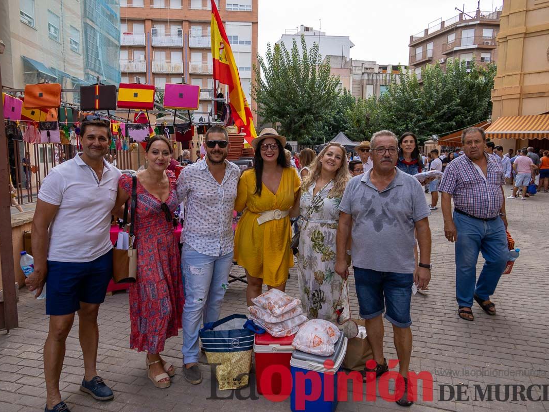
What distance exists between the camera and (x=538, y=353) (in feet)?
12.5

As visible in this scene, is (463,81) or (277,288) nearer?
(277,288)

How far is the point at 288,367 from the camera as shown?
299 cm

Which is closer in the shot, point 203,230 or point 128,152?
point 203,230

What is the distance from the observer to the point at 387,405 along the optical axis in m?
2.93

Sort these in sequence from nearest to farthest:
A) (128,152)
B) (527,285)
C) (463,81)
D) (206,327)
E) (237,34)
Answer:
(206,327) < (527,285) < (128,152) < (463,81) < (237,34)

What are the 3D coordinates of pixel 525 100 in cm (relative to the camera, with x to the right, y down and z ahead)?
(1214, -510, 1924)

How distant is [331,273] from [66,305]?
85.6 inches

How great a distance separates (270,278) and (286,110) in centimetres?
2000

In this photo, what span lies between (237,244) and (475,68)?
2858 centimetres

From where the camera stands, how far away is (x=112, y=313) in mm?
4536

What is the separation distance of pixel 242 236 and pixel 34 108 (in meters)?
4.89

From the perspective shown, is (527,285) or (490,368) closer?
(490,368)

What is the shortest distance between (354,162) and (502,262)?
10.5 ft

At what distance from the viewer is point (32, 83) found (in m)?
13.0

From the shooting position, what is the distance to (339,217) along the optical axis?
339cm

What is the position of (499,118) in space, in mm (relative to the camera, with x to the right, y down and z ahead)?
(11150, -4348, 19644)

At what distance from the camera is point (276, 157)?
359cm

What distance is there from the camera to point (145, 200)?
119 inches

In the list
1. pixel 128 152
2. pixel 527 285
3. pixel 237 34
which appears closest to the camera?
pixel 527 285

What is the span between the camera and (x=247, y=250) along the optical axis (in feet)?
11.7

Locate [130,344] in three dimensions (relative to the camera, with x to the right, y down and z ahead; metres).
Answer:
(-1.16, 1.12, 3.10)

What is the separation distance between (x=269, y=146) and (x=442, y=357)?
2534 millimetres
